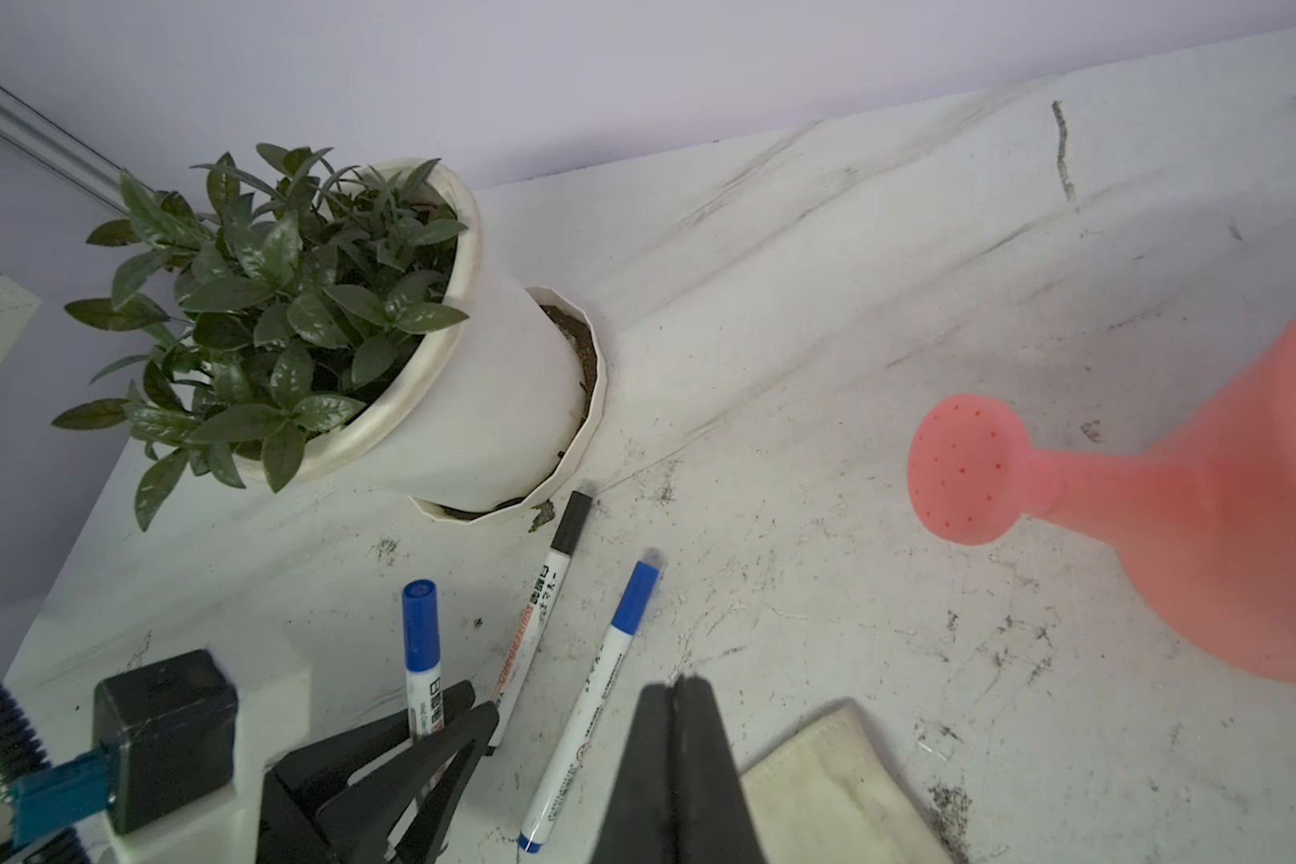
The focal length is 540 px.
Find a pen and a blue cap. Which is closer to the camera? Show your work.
Pen: pixel (565, 761), depth ≈ 26.8 cm
Blue cap: pixel (420, 601), depth ≈ 22.1 cm
Compare the depths: 22.1 < 26.8
Closer: blue cap
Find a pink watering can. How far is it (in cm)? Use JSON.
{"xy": [1277, 524], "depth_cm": 13.2}
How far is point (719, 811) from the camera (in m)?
0.065
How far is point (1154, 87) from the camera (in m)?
0.306
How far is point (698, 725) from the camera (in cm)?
7.9
